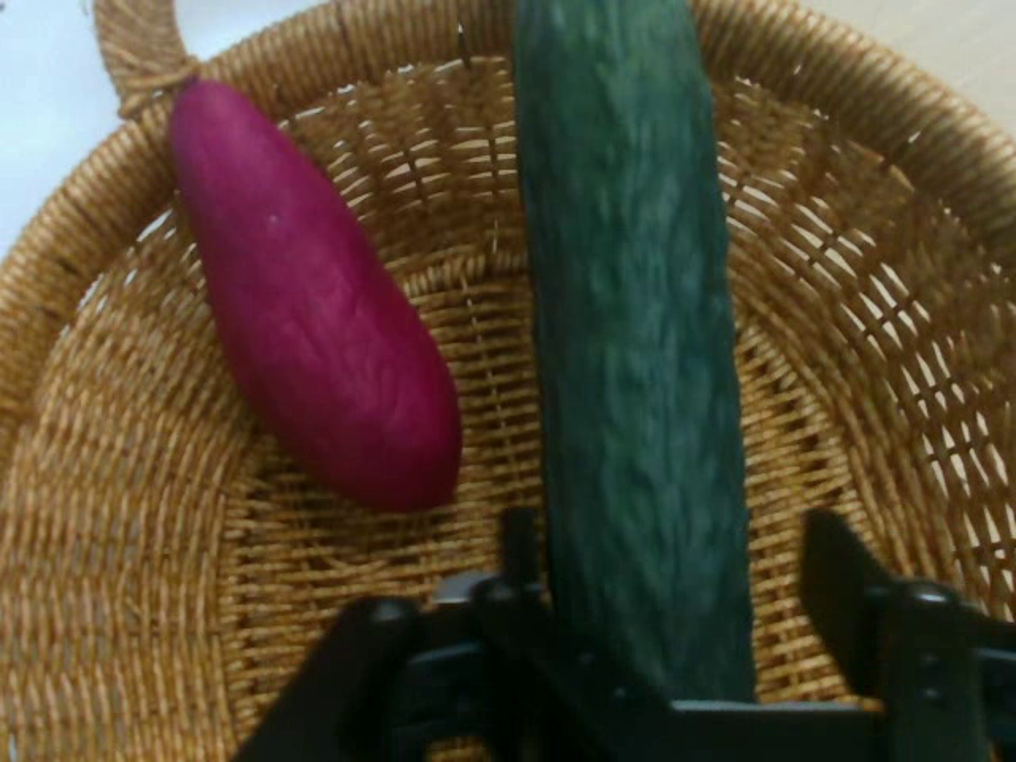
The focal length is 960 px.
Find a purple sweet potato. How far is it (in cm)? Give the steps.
Pixel: (310, 334)
Edges: (173, 109), (427, 506)
Size in pixels = sqrt((427 - 173)**2 + (506 - 109)**2) = 471 px
Physical size ~ 11.3 cm
Depth = focal length * physical size / size in pixels = 960 * 11.3 / 471 = 23.0 cm
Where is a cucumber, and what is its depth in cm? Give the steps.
Pixel: (627, 318)
Edges: (539, 358), (733, 343)
Size in pixels = sqrt((733 - 539)**2 + (358 - 343)**2) = 195 px
Physical size ~ 3.6 cm
Depth = focal length * physical size / size in pixels = 960 * 3.6 / 195 = 17.7 cm
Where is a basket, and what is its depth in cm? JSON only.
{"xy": [96, 524], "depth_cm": 25.6}
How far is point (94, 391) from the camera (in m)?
0.250
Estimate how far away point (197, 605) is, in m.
0.265
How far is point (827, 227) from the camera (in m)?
0.232
